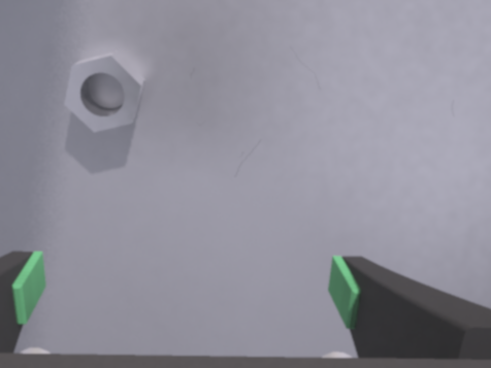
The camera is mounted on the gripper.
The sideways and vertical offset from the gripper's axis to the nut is 3.9 cm left and 2.3 cm up.
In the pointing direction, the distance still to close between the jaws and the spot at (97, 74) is 9.2 cm.
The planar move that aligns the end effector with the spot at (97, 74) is 3.6 cm left and 3.1 cm up.
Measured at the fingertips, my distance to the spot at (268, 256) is 11.2 cm.
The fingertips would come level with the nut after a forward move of 8.3 cm.
